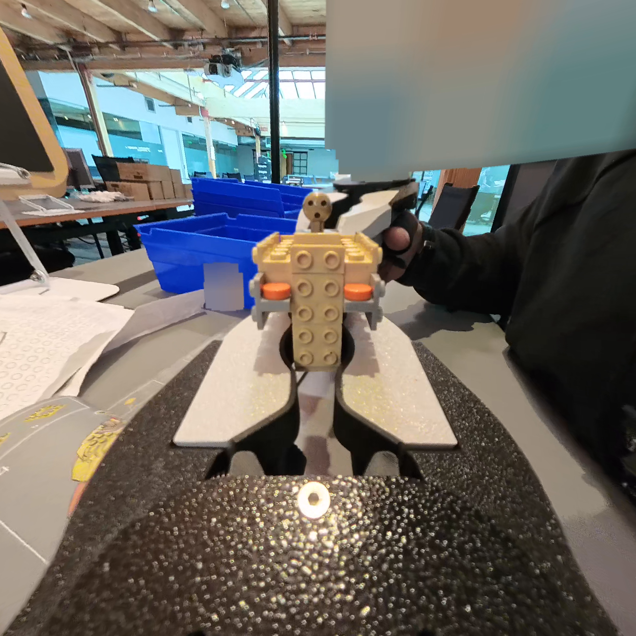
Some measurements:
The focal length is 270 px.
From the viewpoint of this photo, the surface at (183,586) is 39 mm away.
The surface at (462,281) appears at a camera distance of 335 mm.
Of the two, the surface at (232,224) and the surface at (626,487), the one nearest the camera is the surface at (626,487).
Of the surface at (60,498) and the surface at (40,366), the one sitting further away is the surface at (40,366).
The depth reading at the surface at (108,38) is 4929 mm.
